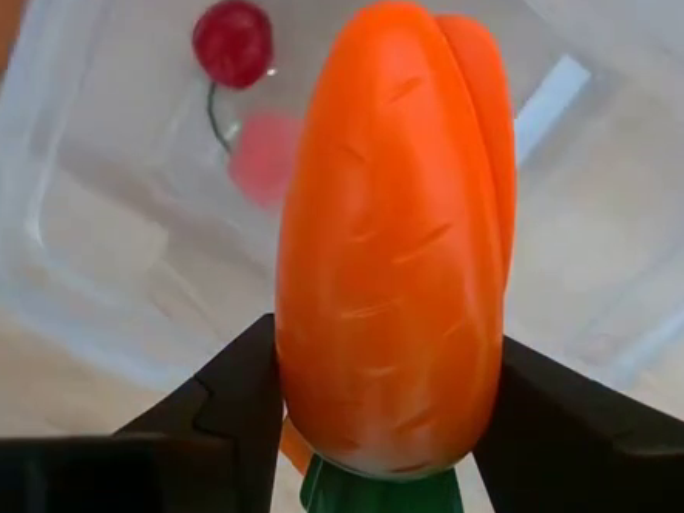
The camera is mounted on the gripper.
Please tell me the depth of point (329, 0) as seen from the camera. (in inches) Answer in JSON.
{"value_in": 6.2}
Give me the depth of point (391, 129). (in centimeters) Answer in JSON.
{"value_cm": 6.2}
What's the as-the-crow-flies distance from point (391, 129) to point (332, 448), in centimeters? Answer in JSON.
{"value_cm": 4.6}
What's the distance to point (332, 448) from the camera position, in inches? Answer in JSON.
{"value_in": 2.9}
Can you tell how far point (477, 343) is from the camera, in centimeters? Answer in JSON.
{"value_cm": 7.1}
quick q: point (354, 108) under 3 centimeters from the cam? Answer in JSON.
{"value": false}
